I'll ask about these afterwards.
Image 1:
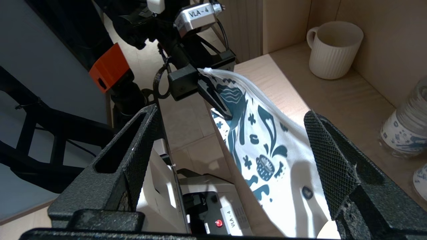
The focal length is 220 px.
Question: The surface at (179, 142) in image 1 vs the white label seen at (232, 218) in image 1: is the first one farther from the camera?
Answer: Yes.

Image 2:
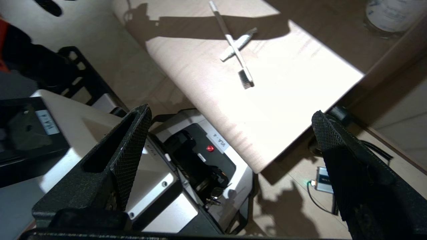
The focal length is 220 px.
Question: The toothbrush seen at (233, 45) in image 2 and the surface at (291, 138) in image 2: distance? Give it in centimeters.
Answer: Straight-line distance, the toothbrush seen at (233, 45) in image 2 to the surface at (291, 138) in image 2: 17.7 centimetres.

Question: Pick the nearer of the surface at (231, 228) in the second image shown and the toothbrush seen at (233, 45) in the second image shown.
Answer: Depth-wise, of the surface at (231, 228) in the second image shown and the toothbrush seen at (233, 45) in the second image shown, the nearer is the toothbrush seen at (233, 45) in the second image shown.

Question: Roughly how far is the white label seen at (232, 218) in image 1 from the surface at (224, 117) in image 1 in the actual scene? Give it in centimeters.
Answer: The surface at (224, 117) in image 1 lies at a distance from the white label seen at (232, 218) in image 1 of about 65.9 centimetres.

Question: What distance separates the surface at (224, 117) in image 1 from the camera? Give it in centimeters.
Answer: The estimated depth of the surface at (224, 117) in image 1 from the camera is 30.5 centimetres.

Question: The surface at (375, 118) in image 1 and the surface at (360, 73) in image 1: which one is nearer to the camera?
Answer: Of the surface at (375, 118) in image 1 and the surface at (360, 73) in image 1, the shallower in depth is the surface at (375, 118) in image 1.

